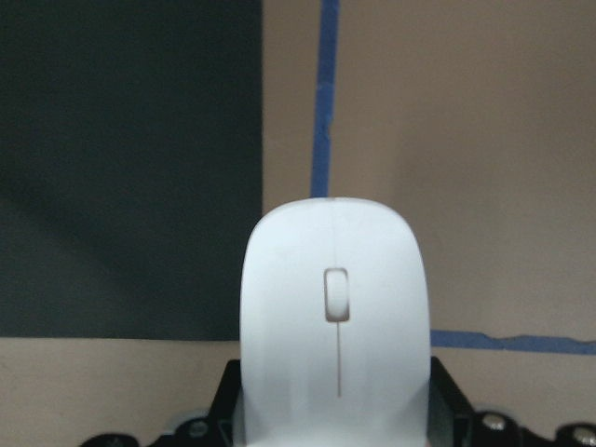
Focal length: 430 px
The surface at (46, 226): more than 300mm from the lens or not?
no

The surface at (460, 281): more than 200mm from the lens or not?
yes

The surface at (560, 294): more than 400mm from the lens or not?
no

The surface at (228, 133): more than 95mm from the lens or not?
yes

